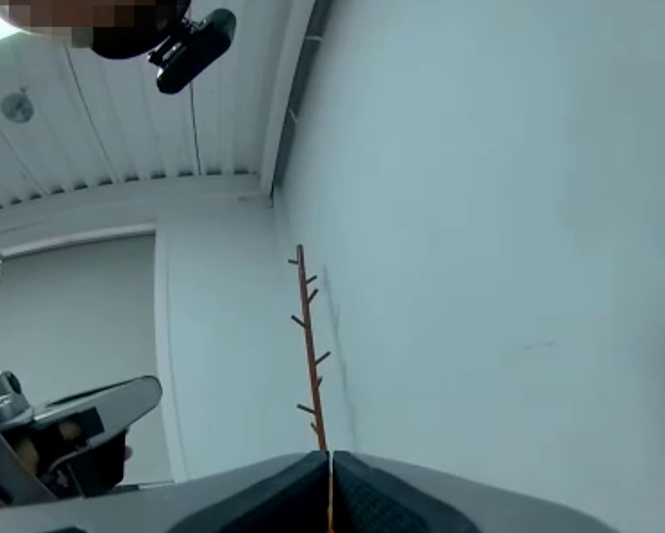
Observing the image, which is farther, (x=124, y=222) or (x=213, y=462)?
(x=124, y=222)

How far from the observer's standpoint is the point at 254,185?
2.42 metres

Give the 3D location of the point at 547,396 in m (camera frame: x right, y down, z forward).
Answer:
(0.393, 0.216, 0.374)

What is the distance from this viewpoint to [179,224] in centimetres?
212.0

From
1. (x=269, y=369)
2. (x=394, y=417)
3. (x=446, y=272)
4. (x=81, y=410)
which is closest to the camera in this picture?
(x=81, y=410)

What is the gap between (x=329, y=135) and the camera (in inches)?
51.34

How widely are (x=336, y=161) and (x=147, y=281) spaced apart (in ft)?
5.94

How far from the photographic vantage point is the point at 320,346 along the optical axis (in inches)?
59.20

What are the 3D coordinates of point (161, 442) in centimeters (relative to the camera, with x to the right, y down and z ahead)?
(-127.4, 125.0, 150.8)

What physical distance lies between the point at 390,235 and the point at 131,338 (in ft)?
6.81

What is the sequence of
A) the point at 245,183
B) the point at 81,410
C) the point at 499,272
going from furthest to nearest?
the point at 245,183
the point at 499,272
the point at 81,410

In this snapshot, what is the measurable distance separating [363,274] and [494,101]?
28.00 inches

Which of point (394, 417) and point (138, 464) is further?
point (138, 464)

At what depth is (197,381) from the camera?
1655 millimetres

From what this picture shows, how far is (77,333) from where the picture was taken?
165.4 centimetres

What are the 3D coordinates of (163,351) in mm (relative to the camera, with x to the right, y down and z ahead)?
(-1225, 576, 1681)

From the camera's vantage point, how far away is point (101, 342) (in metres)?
1.68

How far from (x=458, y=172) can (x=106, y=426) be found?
28.53 inches

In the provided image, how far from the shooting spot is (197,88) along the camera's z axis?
160.1 cm

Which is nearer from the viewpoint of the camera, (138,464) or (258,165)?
(138,464)

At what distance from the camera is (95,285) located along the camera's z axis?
1852 mm

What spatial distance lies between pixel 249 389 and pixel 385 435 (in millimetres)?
1180

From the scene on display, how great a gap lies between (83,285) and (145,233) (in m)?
0.71
